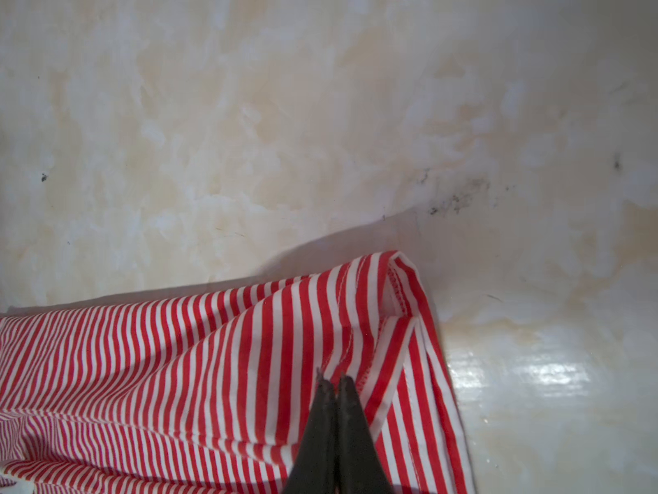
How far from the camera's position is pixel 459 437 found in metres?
0.129

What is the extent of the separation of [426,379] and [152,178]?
205 millimetres

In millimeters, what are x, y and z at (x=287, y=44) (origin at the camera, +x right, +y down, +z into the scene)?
(-22, -100, 143)

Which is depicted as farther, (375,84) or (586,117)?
(375,84)

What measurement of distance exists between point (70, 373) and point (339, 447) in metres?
0.287

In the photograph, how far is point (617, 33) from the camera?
0.305 ft

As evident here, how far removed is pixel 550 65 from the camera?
0.333 ft

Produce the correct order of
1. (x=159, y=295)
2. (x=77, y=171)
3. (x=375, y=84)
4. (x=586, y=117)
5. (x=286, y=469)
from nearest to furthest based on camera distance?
1. (x=586, y=117)
2. (x=375, y=84)
3. (x=286, y=469)
4. (x=159, y=295)
5. (x=77, y=171)

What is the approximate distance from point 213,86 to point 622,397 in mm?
240

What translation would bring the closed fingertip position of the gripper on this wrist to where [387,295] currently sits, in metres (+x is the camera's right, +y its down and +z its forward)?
(0.026, -0.025, 0.036)

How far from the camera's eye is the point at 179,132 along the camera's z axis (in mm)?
179

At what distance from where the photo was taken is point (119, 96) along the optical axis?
198 millimetres

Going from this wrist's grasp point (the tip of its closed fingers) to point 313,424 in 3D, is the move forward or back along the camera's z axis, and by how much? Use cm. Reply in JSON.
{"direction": "back", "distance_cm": 2.2}

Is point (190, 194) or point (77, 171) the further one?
point (77, 171)

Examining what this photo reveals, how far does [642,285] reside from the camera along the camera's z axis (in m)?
0.099

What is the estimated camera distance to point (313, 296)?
144 millimetres

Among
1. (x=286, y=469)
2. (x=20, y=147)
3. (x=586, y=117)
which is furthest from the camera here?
(x=20, y=147)

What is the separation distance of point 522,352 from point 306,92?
0.498 ft

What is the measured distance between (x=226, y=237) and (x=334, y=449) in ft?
0.434

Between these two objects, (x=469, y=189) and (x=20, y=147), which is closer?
(x=469, y=189)

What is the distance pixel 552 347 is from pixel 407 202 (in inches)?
3.20

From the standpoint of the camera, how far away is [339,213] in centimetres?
14.2

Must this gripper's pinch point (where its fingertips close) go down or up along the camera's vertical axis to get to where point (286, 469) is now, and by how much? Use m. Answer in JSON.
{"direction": "down", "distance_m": 0.076}

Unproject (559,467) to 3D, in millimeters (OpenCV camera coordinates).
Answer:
(97, 86, 116)

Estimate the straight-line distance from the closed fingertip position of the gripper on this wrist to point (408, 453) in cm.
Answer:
6.9

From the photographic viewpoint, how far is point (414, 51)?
0.120 meters

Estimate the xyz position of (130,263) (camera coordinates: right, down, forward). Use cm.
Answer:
(-14.7, 1.1, 21.1)
